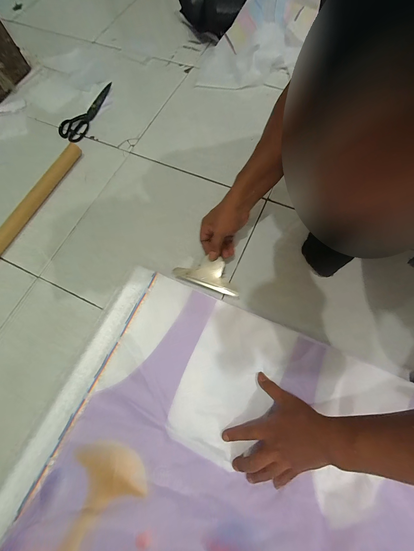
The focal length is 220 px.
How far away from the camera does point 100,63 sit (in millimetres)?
692

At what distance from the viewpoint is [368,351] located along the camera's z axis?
40.0 centimetres

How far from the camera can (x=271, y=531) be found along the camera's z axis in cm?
32.3

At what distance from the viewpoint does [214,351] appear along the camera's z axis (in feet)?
1.35

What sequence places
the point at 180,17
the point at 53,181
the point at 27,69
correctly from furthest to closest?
the point at 180,17
the point at 27,69
the point at 53,181

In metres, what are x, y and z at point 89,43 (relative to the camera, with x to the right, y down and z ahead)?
(-0.405, -0.803, 0.743)

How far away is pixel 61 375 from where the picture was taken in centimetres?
40.6

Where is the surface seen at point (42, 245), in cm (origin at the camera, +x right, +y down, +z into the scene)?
(-38.4, -7.0, 50.2)

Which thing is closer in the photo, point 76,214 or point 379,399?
point 379,399

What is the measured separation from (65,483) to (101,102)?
0.90 metres

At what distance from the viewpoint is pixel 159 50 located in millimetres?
715

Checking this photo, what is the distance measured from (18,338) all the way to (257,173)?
56.1cm

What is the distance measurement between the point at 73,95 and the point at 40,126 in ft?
0.46

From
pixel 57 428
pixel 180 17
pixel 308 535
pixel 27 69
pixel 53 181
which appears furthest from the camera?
pixel 180 17

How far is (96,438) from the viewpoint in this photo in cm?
36.9

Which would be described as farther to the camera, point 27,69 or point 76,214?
point 27,69

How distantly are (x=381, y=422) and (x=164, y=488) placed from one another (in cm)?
33.5

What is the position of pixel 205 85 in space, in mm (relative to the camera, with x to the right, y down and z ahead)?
(-5, -589, 666)

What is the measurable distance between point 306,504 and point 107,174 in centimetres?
78.3

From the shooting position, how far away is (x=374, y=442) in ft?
0.80

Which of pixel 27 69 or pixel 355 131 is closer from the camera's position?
pixel 355 131

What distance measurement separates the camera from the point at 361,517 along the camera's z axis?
0.32 meters

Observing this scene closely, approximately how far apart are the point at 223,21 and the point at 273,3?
156 millimetres
